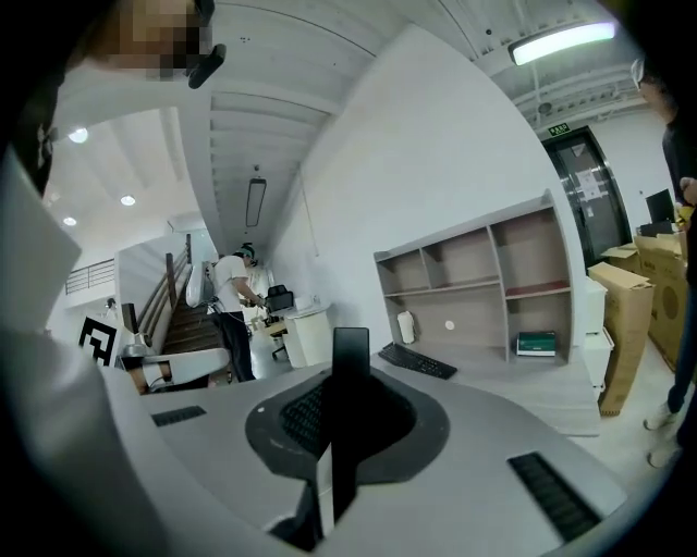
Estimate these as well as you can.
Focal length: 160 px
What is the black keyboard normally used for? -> It is used for typing text and commands into a computer.
How far is the point at 273,153 from where the picture was taken? -> Maybe 1.61 m.
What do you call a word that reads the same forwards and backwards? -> A palindrome
does the camera sit more than 4 m from the point at 247,185 -> no
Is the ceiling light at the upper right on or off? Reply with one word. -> On
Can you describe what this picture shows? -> It is a wide-angle indoor view of a white room with a shelved desk, a keyboard, cardboard boxes, a staircase and a few people.
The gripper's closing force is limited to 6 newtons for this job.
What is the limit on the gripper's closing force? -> The closing force is limited to 6 newtons.
Quick one: depth of the shelf near 489,283? -> It's roughly 0.53 m from the lens.
